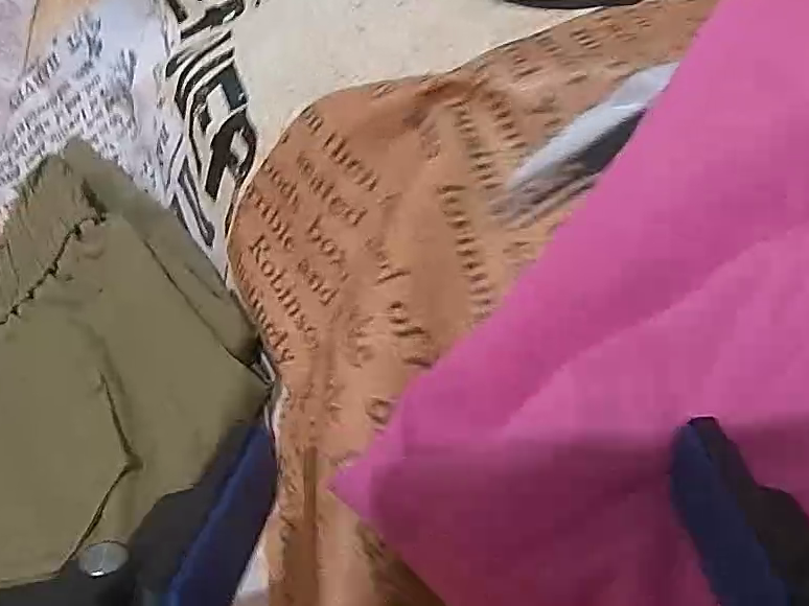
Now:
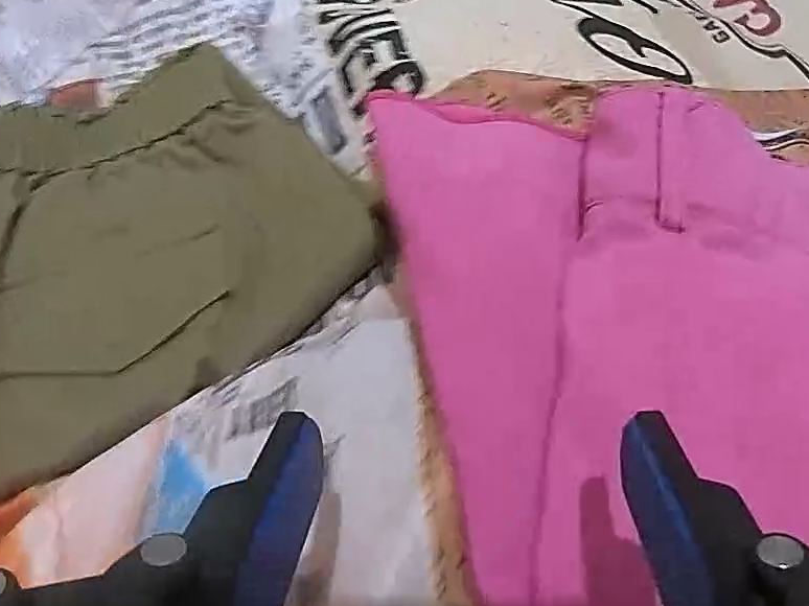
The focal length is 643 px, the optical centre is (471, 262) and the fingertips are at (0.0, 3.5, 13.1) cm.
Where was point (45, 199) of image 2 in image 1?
out of view
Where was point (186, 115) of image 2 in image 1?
[54, 249]
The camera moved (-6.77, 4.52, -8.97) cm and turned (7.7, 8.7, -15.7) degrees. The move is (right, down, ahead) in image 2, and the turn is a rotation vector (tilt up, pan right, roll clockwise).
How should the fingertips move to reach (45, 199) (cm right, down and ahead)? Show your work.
Same point in image 1: out of view, so can't triangulate
Estimated depth ≈ 26.3 cm
Right of the camera ≈ -20.8 cm
Down from the camera ≈ -3.1 cm
Offset = (right, down, depth) - fingertips = (-20.8, -3.1, 26.3) - (0.0, 3.5, 13.1) = (-20.8, -6.6, 13.2) cm
Between the fingers? no
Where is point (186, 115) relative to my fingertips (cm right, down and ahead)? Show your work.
Same point in image 1: (54, 249)
Lens distortion: too large to triangulate
Estimated depth ≈ 30.2 cm
Right of the camera ≈ -14.7 cm
Down from the camera ≈ -7.6 cm
Offset = (right, down, depth) - fingertips = (-14.7, -7.6, 30.2) - (0.0, 3.5, 13.1) = (-14.7, -11.1, 17.1) cm
Between the fingers? no
